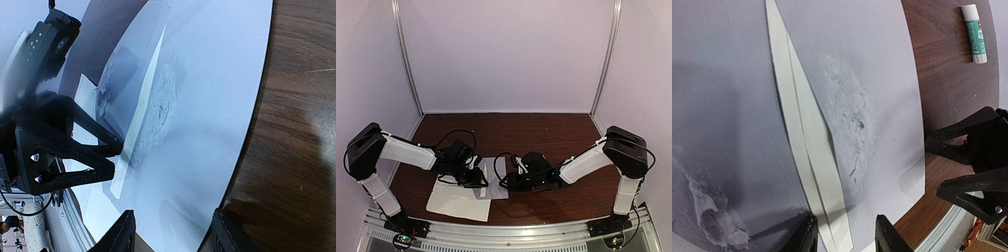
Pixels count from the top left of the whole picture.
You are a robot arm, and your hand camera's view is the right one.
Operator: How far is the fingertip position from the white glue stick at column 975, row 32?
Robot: Approx. 27.9 centimeters
